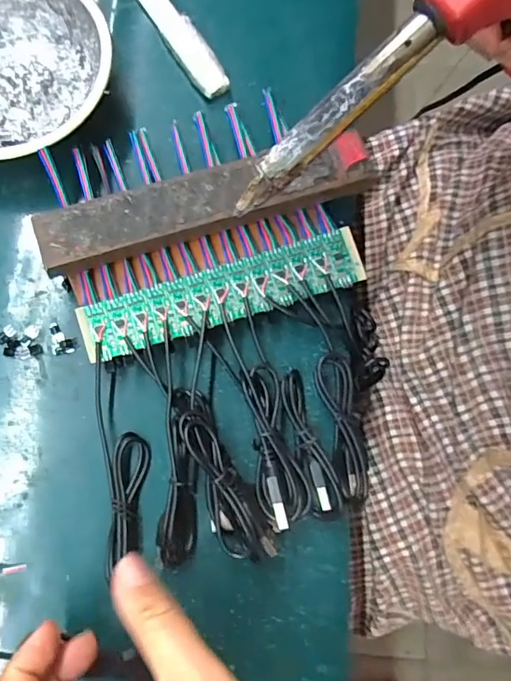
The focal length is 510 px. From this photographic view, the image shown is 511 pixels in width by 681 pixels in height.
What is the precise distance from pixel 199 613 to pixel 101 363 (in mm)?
145

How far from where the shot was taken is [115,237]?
0.27m

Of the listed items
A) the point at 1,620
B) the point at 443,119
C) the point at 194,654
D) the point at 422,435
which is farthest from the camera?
the point at 443,119

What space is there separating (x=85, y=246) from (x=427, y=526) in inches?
11.92

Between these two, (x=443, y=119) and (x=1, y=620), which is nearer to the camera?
(x=1, y=620)

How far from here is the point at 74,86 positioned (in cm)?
31.6

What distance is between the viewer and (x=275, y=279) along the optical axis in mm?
303

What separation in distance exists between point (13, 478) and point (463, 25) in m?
0.30

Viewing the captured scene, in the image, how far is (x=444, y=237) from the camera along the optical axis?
1.377ft

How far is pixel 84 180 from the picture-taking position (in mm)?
312

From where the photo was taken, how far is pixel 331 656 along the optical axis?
0.28 m

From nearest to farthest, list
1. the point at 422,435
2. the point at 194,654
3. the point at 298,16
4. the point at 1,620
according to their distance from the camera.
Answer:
1. the point at 194,654
2. the point at 1,620
3. the point at 298,16
4. the point at 422,435

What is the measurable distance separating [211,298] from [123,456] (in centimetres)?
10.2

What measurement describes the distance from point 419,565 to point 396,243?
0.24m

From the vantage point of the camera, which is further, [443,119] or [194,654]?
[443,119]

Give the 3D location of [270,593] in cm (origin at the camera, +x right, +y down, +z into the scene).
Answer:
(0.4, 13.7, 28.5)

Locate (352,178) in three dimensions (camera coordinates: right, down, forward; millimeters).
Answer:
(50, -91, 303)

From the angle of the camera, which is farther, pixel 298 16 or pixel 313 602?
pixel 298 16

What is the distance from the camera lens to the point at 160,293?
28.8 centimetres

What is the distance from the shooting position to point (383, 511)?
385mm

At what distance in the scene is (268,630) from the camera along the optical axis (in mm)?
282

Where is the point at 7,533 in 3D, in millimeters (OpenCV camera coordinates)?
(-140, 108, 266)

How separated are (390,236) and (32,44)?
299mm
